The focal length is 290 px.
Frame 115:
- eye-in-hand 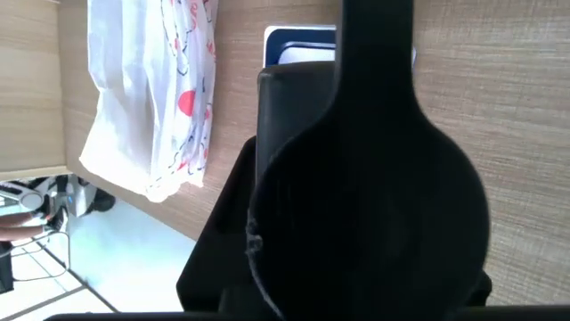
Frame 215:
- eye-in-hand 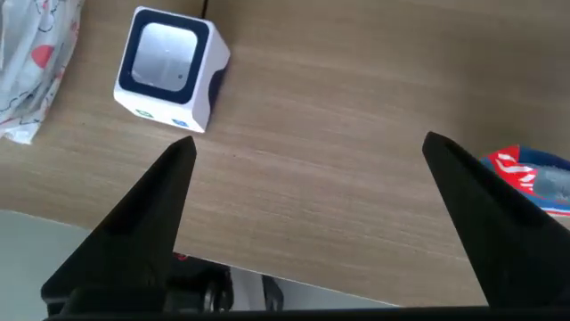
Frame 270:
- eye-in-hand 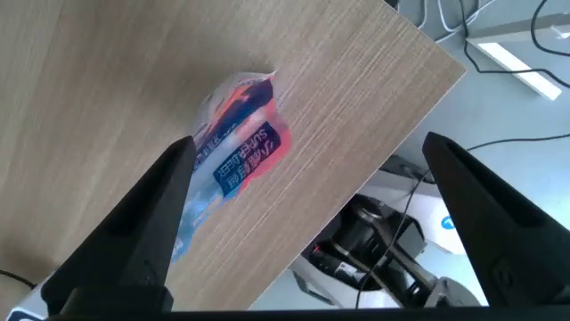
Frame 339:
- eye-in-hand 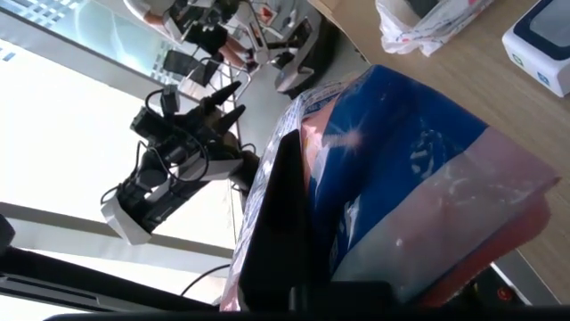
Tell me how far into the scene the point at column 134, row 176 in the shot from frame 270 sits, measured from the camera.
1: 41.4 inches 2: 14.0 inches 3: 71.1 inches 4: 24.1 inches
2

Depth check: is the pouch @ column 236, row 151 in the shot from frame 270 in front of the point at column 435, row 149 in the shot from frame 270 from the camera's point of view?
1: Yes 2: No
2

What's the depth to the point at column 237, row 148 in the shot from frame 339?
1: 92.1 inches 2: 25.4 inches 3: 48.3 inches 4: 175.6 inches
2

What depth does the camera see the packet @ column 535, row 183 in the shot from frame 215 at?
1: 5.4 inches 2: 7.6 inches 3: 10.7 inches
2

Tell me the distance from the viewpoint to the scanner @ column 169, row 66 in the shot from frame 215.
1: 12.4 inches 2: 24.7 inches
1

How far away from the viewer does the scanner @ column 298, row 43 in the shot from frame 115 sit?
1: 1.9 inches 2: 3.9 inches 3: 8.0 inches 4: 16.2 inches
3

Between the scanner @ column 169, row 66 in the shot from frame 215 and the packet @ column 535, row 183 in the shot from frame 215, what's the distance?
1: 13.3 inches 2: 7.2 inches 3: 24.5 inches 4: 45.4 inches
1

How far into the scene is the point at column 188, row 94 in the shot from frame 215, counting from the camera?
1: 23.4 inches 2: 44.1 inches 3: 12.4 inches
3

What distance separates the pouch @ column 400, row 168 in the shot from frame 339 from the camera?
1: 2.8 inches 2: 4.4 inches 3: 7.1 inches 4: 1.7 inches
1

